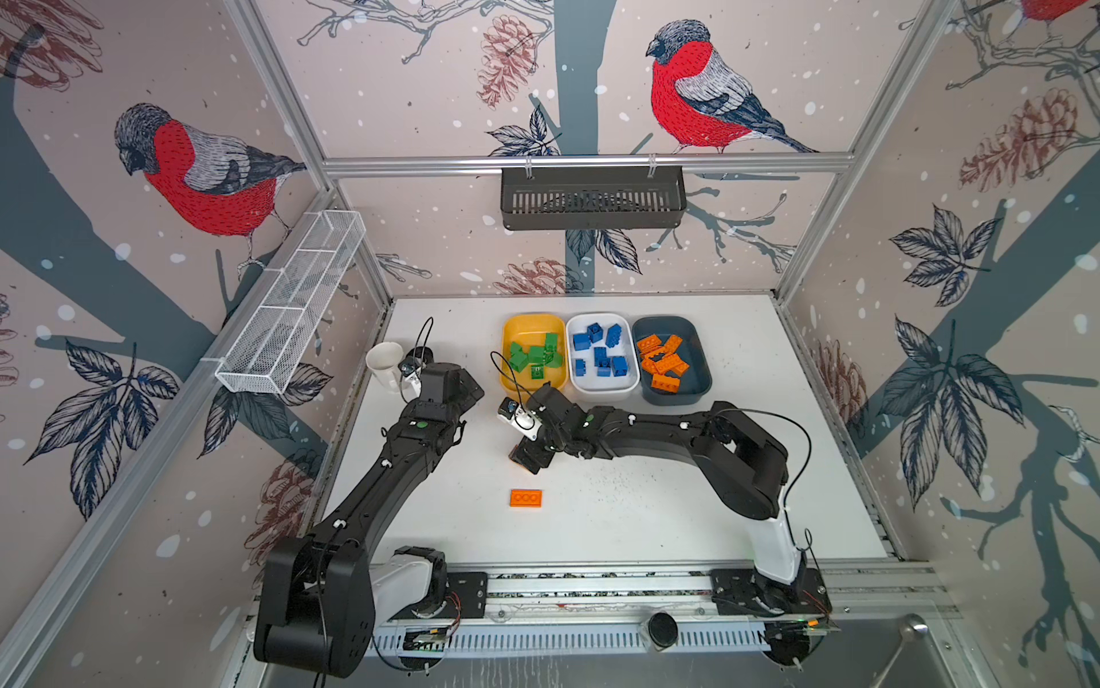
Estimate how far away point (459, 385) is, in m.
0.695
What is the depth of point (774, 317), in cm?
119.0
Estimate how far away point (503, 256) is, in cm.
117.6
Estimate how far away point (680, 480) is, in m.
0.883
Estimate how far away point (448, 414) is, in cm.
67.9
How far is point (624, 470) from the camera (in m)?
0.898
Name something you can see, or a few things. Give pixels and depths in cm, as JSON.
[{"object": "blue lego", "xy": [581, 341], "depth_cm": 111.7}, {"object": "orange lego", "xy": [519, 497], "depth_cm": 85.4}, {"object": "blue lego", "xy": [620, 365], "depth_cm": 105.2}, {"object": "orange lego", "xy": [668, 383], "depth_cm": 101.7}, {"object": "white wire mesh tray", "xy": [323, 244], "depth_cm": 91.5}]
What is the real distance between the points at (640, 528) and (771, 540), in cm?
30.4
